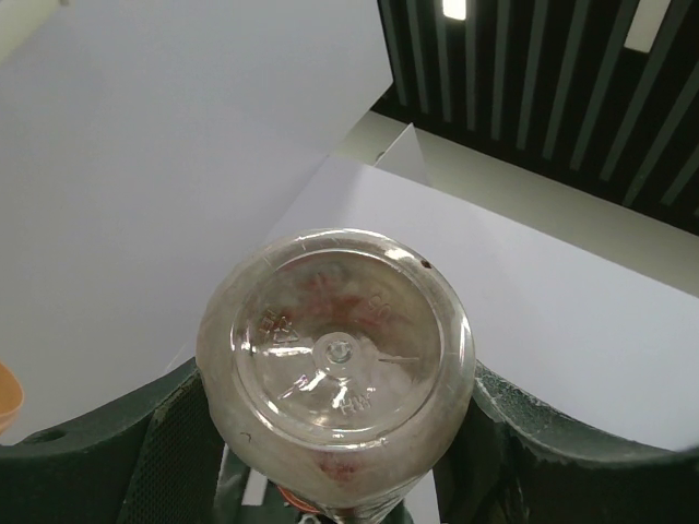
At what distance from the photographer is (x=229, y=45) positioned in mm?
809

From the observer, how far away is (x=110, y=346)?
902 mm

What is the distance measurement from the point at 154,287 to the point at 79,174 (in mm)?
282

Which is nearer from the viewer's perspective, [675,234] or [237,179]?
[237,179]

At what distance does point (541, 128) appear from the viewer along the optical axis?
2331mm

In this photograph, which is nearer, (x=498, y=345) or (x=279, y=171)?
(x=498, y=345)

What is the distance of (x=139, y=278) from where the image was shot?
0.884 metres

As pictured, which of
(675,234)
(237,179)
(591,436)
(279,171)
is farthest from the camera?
(675,234)

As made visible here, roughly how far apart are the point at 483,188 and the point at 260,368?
278.2 cm

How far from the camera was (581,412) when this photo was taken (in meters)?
0.776

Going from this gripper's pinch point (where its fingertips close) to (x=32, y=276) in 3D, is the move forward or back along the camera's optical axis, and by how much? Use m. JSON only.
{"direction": "forward", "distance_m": 0.576}

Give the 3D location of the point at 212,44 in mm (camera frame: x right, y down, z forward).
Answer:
(-226, -360, 780)

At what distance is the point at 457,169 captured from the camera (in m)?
2.816

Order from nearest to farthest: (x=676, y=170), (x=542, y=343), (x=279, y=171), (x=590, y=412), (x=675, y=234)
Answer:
(x=590, y=412), (x=542, y=343), (x=279, y=171), (x=676, y=170), (x=675, y=234)

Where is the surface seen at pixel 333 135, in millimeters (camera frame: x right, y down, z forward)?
(-38, -312, 1166)

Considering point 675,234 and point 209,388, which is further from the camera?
point 675,234

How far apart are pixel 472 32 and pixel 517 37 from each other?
212mm

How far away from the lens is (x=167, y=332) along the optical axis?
1007 millimetres

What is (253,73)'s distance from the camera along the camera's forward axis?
0.876 metres

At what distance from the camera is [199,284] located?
1016mm

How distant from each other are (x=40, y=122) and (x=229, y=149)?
33.0cm

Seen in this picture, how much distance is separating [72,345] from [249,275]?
2.902 feet

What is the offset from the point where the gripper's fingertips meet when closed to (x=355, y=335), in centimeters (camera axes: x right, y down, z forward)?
(0.5, -1.0, -4.9)

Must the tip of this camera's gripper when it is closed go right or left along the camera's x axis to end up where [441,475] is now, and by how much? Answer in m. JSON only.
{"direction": "right", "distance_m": 0.027}

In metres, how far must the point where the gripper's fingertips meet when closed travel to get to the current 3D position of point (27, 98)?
0.667

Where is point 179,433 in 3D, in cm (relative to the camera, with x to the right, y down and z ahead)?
(-3.4, 3.4, 9.4)

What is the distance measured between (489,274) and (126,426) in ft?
2.982
